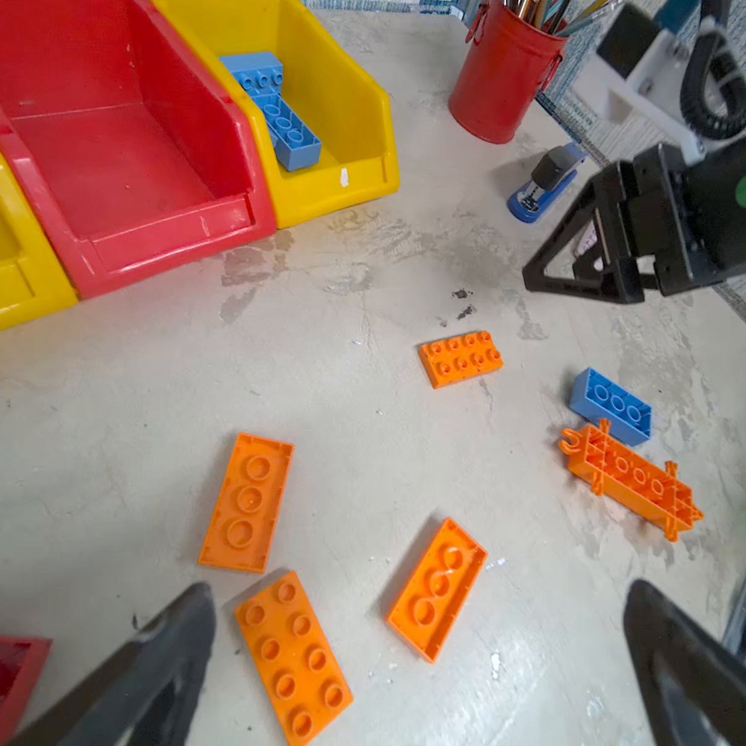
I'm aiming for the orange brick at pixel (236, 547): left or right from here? left
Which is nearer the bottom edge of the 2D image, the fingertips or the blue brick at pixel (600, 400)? the fingertips
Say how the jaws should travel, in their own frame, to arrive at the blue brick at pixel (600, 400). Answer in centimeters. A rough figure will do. right: 15 / down: 9 / forward: 22
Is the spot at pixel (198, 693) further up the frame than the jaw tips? no
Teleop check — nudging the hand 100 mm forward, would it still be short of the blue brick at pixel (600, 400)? yes
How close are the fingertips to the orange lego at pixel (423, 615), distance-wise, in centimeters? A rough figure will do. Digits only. 16
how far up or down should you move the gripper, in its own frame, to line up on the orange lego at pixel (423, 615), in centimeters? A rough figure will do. down: 13
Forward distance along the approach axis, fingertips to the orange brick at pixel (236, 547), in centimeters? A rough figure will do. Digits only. 9
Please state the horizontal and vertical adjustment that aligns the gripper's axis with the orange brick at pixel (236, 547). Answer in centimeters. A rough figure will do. left: 9 / down: 9
